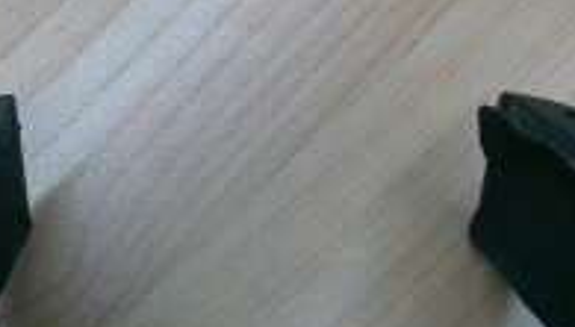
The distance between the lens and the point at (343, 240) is 4.1 in.
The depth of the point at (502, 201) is 3.5 in.
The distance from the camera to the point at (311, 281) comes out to 4.0 in.
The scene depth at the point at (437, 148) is 4.4 in.
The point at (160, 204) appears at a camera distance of 4.0 in.
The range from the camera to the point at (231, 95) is 4.4 in.
